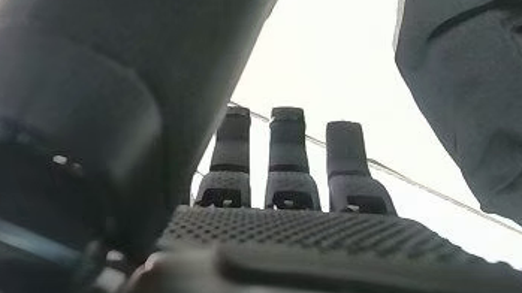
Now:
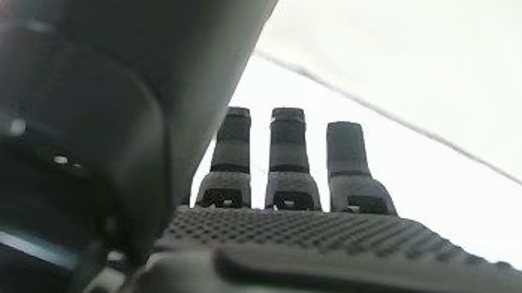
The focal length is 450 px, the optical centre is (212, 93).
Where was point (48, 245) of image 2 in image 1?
on the gripper
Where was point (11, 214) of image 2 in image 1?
on the gripper
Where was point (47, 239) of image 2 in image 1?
on the gripper
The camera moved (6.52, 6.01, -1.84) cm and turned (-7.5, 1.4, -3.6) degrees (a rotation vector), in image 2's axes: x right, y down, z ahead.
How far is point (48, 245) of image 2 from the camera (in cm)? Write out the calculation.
Match in image 1: it moves with the camera, so can't triangulate
Depth ≈ 5.3 cm
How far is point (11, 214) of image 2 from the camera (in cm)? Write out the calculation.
Match in image 1: it moves with the camera, so can't triangulate
Depth ≈ 5.3 cm
